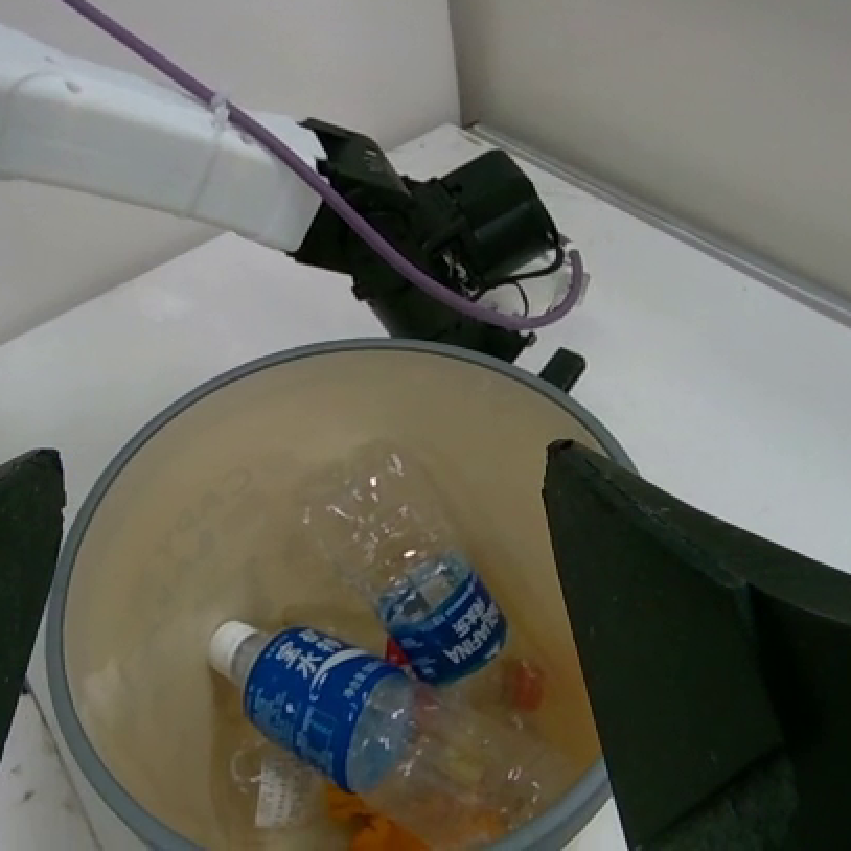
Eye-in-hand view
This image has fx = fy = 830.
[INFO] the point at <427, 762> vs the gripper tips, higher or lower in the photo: lower
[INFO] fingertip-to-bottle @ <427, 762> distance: 0.288 m
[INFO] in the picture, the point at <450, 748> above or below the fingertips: below
